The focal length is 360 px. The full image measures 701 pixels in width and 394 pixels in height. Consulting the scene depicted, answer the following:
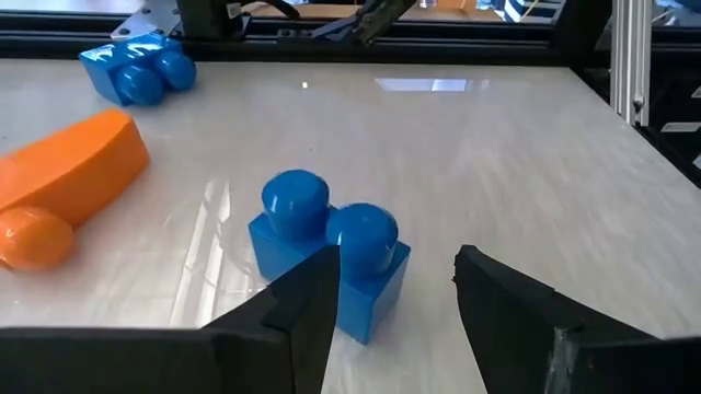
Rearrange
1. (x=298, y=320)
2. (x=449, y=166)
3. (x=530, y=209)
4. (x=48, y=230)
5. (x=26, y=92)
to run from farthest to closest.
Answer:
(x=26, y=92) > (x=449, y=166) > (x=530, y=209) > (x=48, y=230) > (x=298, y=320)

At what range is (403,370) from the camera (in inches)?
5.81

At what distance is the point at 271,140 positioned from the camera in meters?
0.252

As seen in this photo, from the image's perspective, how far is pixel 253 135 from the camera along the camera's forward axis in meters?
0.255

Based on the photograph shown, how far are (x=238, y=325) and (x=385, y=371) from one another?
10.5cm

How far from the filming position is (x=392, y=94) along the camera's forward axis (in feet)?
0.997

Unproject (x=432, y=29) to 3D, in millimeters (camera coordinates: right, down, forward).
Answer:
(82, -180, 370)

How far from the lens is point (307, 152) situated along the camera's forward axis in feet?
0.801

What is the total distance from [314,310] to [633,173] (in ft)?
0.881

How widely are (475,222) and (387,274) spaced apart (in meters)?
0.094

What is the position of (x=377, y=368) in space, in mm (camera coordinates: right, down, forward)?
(10, 70, 148)

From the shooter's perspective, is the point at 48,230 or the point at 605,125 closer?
the point at 48,230

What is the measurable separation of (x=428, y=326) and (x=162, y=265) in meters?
0.133

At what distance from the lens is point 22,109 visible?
26.3 cm

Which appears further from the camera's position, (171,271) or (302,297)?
(171,271)

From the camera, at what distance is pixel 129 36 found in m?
0.315

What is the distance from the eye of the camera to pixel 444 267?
0.184m

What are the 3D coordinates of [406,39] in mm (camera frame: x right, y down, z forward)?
(52, -159, 348)

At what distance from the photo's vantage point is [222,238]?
19.1 centimetres

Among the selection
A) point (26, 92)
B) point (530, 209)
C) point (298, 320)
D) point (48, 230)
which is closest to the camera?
point (298, 320)

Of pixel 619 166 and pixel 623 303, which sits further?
pixel 619 166

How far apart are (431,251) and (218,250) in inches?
4.43
